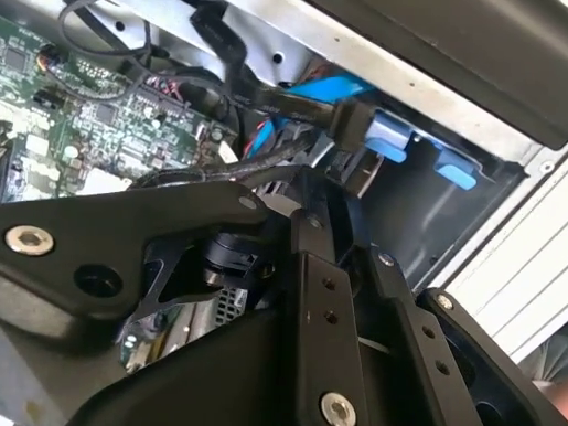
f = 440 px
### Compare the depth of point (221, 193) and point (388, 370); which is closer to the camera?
point (388, 370)

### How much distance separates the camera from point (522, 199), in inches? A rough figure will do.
6 inches

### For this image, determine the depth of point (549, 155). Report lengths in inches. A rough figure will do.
6 inches

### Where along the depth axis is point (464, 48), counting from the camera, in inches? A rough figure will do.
5 inches

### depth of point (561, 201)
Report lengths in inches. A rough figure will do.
14 inches

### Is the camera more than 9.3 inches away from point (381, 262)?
no

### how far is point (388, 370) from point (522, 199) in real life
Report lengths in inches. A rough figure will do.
4 inches

